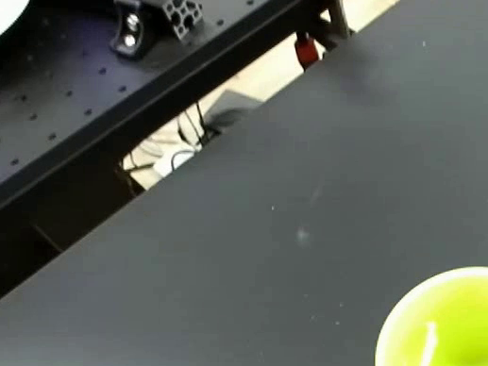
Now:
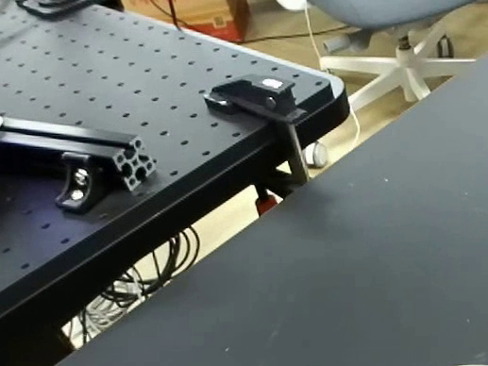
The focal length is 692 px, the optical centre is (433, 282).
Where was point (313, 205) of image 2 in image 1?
[353, 65]
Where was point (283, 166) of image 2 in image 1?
[324, 14]
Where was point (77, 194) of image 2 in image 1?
[130, 40]
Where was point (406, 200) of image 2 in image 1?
[442, 69]
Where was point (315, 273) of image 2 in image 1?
[353, 139]
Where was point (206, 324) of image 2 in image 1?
[254, 182]
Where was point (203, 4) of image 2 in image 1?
out of view
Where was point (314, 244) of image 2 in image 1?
[353, 109]
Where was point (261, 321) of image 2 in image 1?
[304, 183]
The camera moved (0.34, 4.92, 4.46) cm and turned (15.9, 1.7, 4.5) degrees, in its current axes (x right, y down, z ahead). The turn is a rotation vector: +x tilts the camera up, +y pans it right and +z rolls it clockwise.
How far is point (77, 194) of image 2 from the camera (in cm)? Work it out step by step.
In image 1: (130, 40)
Lens distortion: small
Without the rotation = (130, 40) rotated by (-15.9, -1.7, -4.5) degrees = (111, 263)
Parallax in y = 263 − 194 = 69 px
Pixels from centre = 263 − 282 = -19 px
Depth = (focal length × move down − pixels from centre × move ahead) ÷ parallax = (692 × 4.92 − (-19) × 4.46) ÷ 69 = (3404.64 − (-84.74)) ÷ 69 = 3489.38 ÷ 69 = 50.6 cm
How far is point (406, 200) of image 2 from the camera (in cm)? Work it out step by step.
In image 1: (442, 69)
Lens distortion: small
Without the rotation = (442, 69) rotated by (-15.9, -1.7, -4.5) degrees = (413, 268)
Parallax in y = 268 − 200 = 68 px
Pixels from centre = 268 − 282 = -14 px
Depth = (focal length × move down − pixels from centre × move ahead) ÷ parallax = (692 × 4.92 − (-14) × 4.46) ÷ 68 = (3404.64 − (-62.44)) ÷ 68 = 3467.08 ÷ 68 = 51.0 cm
